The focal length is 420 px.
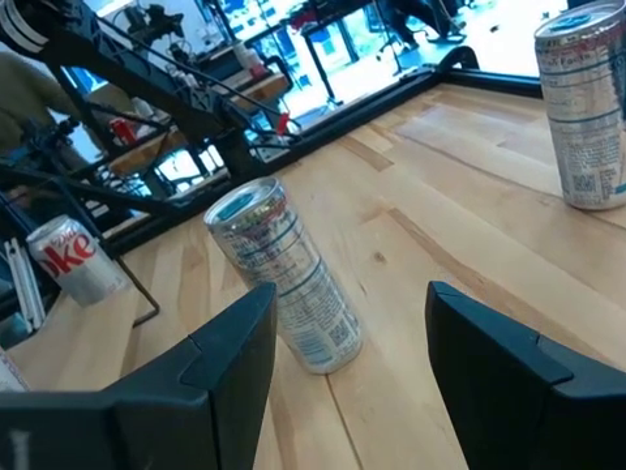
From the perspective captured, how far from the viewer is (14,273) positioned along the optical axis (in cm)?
61.0

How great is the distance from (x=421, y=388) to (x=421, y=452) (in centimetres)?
4.1

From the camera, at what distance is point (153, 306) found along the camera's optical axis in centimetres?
50.7

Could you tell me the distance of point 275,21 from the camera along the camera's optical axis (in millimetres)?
2911

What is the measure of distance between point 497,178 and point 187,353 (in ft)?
1.325

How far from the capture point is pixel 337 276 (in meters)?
0.396

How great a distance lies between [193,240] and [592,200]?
49.8cm

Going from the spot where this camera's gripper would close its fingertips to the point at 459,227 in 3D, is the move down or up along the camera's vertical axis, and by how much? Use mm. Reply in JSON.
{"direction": "up", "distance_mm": 25}

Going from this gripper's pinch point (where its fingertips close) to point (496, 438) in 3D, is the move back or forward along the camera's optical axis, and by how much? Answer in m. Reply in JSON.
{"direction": "back", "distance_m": 0.037}

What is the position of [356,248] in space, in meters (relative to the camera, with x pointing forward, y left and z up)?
(0.419, -0.043, -0.013)

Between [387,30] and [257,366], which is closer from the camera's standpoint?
[257,366]

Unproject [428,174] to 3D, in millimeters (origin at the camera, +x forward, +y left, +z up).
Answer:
(479, -131, 69)

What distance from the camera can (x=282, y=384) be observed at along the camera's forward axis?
12.42 inches

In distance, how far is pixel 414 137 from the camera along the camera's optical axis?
579 mm

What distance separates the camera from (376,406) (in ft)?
0.866

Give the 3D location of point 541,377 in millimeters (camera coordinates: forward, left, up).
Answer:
(60, -33, -21)

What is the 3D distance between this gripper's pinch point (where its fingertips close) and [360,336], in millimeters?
214

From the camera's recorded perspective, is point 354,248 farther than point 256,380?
Yes

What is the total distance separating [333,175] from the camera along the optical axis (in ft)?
1.947

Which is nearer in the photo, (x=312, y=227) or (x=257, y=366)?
(x=257, y=366)

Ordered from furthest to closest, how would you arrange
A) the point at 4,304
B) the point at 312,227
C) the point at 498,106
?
the point at 4,304
the point at 498,106
the point at 312,227

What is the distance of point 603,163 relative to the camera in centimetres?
29.0

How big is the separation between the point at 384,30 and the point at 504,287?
355.6 centimetres

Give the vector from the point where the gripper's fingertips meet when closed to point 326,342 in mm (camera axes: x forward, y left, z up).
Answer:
(176, 4, -54)

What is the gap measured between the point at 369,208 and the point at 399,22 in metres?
3.526

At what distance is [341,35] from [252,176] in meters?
2.975

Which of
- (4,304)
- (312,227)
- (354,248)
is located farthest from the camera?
(4,304)
